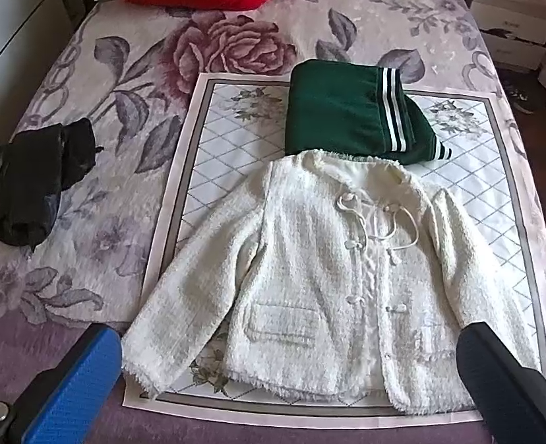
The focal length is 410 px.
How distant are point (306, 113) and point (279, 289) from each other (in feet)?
1.32

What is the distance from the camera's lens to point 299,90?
0.92 metres

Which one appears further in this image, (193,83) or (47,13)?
(47,13)

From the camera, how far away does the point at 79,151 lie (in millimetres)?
908

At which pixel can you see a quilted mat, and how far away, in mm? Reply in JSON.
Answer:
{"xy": [475, 179], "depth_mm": 857}

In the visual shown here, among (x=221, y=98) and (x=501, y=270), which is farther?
(x=221, y=98)

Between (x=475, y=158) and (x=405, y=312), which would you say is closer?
(x=405, y=312)

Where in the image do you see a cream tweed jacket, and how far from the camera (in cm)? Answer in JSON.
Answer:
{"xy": [332, 280], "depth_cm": 75.5}

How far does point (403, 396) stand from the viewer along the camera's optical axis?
2.083ft

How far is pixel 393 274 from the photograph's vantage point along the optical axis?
758 mm

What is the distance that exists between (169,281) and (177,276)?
0.02 metres

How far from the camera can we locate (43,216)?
2.570 feet

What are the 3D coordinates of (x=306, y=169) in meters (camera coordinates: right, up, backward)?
(0.073, 0.111, -0.860)

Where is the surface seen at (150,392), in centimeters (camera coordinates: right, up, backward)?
(-21.3, -29.7, -63.7)

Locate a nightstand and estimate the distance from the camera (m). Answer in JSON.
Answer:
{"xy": [510, 12], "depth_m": 1.357}

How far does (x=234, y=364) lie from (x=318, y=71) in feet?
2.27

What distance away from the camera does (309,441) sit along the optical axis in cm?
60.8

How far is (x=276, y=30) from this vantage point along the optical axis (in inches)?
44.90

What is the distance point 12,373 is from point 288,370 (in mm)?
566

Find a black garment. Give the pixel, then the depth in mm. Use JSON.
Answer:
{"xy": [40, 179], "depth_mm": 825}

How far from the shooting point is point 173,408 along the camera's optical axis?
64.5 centimetres
